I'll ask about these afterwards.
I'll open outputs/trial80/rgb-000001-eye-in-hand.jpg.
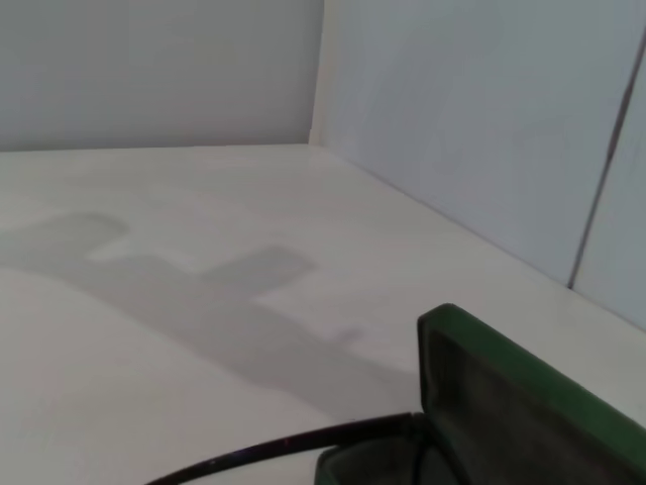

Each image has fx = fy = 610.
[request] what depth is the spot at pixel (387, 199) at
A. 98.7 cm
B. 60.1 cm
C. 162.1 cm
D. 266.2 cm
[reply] B.
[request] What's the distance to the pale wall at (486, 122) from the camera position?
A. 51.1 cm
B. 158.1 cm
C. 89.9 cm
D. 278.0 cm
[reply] A.
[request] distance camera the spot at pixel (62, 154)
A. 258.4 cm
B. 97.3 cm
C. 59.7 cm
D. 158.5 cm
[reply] C.
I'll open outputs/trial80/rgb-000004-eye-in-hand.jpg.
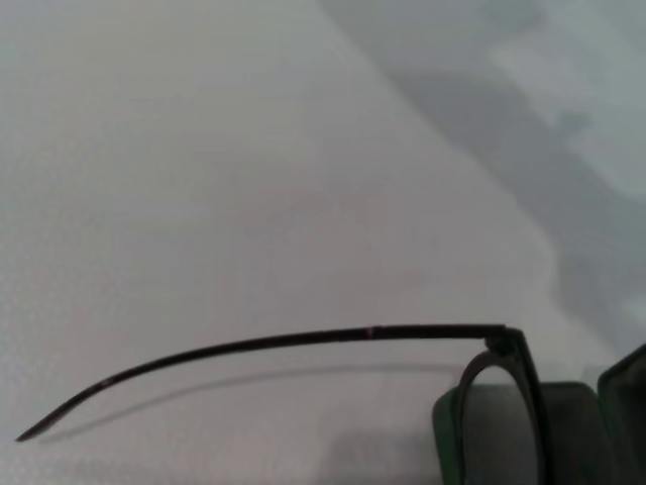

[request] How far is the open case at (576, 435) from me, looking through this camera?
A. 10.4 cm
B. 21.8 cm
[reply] B.
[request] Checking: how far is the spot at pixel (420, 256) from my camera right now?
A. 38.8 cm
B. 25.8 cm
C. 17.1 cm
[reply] B.
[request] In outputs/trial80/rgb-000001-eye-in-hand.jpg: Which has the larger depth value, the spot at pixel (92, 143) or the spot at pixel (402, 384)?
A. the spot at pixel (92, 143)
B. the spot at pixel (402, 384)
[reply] A.
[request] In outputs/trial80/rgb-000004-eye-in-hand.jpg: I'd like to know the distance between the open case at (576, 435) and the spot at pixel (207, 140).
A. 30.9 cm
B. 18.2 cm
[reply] B.
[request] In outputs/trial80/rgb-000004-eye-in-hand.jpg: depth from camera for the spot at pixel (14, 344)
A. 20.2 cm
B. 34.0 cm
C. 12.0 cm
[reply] A.
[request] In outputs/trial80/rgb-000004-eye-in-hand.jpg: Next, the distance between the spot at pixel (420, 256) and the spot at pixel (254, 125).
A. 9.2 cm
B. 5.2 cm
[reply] A.
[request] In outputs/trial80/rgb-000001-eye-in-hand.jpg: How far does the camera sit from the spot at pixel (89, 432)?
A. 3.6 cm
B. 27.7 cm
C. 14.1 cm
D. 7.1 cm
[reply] B.
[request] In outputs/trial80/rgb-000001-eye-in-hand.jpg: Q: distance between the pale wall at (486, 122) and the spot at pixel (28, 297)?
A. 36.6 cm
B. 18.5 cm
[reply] A.
